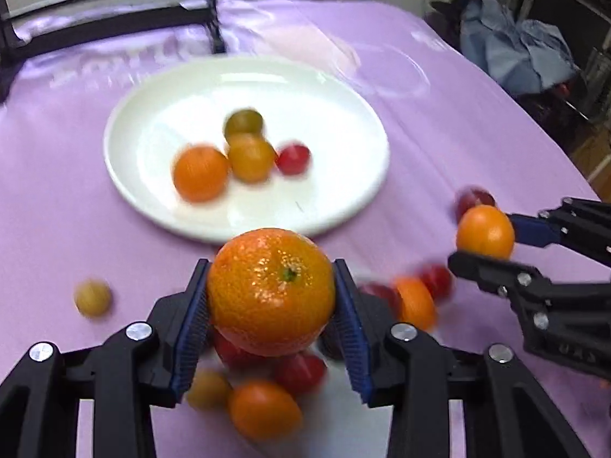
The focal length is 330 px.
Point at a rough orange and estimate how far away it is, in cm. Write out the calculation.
Position in the image: (270, 278)
Opposite edges: (207, 292), (334, 292)
Apparent span = 334 - 207 = 127 px
Real span ≈ 3.9 cm
Depth = focal length * real span / apparent span = 330 * 3.9 / 127 = 10.1 cm
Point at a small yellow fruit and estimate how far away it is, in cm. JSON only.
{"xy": [92, 295], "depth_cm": 18.8}
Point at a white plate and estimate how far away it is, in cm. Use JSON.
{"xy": [182, 107], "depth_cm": 34.2}
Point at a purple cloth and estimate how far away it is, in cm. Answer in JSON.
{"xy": [10, 209], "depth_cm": 24.3}
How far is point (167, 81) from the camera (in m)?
0.342
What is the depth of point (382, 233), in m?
0.264
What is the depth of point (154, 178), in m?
0.276
